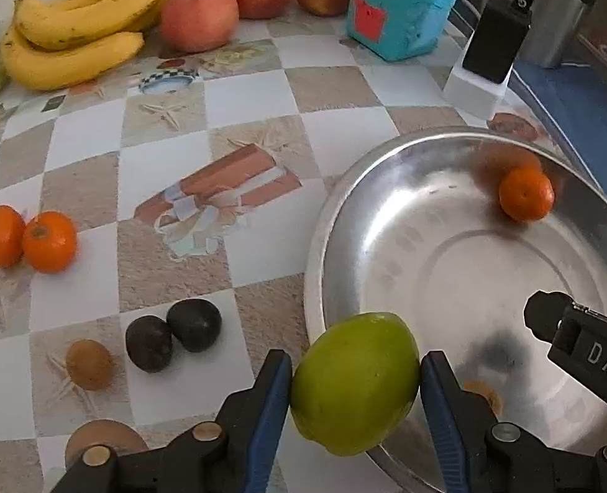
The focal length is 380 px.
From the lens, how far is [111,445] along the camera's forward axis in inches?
6.16

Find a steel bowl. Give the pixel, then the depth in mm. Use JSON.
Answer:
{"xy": [338, 219], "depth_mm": 191}

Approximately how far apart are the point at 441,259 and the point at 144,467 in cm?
19.2

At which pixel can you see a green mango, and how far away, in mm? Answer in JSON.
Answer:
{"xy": [355, 390], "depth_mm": 102}

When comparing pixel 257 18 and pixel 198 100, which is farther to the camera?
pixel 257 18

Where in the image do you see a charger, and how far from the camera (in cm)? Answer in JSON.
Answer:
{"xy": [494, 46], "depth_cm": 24.0}

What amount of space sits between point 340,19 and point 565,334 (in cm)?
38.5

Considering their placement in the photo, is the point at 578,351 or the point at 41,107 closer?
the point at 578,351

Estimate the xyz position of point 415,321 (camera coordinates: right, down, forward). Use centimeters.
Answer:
(5.9, 4.0, 19.5)

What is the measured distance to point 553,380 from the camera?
17.7 cm

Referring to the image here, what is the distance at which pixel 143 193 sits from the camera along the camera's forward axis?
231 millimetres

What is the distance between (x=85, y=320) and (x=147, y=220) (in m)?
0.07

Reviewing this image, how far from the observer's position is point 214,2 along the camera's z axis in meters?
0.28

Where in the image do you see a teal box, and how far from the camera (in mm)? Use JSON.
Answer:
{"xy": [398, 5], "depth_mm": 265}

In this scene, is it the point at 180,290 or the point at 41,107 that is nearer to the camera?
the point at 180,290

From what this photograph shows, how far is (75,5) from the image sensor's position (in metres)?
0.27

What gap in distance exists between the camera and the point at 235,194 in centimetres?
23.2

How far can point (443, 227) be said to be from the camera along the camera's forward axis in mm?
225

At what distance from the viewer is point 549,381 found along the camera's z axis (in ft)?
0.58

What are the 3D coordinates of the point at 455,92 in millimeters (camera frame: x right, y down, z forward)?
(123, -131, 282)

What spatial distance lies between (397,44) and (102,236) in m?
0.28
